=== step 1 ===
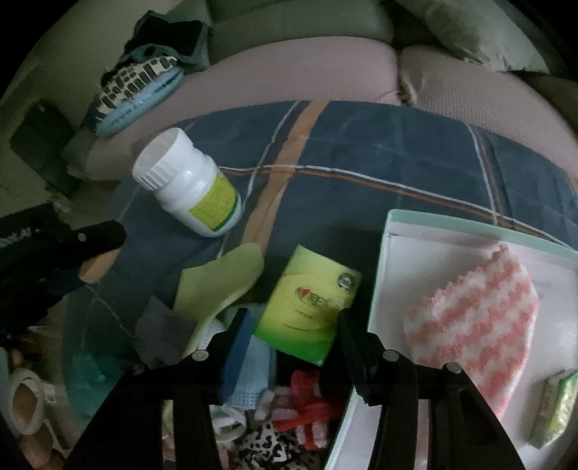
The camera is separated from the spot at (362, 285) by fifteen centimetres.
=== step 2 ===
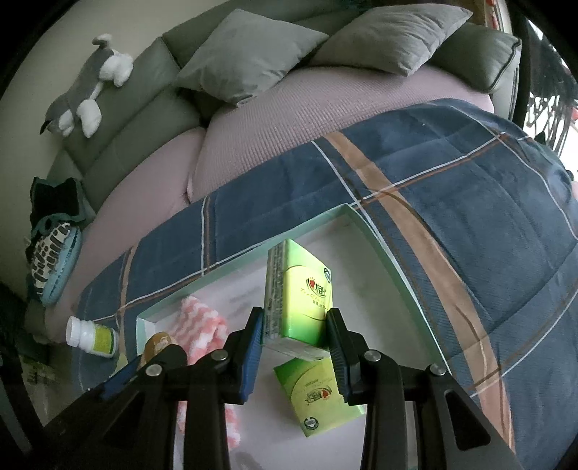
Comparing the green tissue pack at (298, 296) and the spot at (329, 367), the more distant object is the spot at (329, 367).
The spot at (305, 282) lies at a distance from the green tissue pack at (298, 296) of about one centimetre.
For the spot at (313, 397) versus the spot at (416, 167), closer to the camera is the spot at (313, 397).
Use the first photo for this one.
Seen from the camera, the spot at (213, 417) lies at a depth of eleven centimetres.
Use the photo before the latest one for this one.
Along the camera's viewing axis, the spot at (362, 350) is eight centimetres out.
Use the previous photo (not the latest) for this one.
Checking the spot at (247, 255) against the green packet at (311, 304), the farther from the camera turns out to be the spot at (247, 255).
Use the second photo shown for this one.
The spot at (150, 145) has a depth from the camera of seventy-one centimetres.
